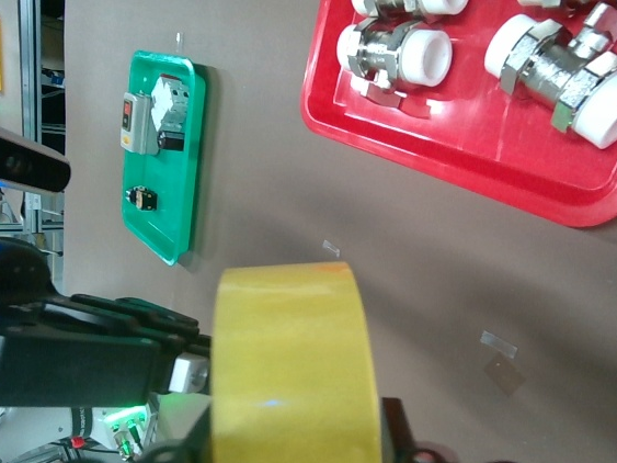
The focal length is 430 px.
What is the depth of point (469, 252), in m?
0.364
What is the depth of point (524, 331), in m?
0.337
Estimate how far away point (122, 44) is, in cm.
87.7
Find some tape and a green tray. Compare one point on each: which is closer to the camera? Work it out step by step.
Tape: at (295, 406), depth ≈ 12.4 cm
Green tray: at (168, 172), depth ≈ 75.8 cm
Comparison: 12.4 < 75.8
Answer: tape
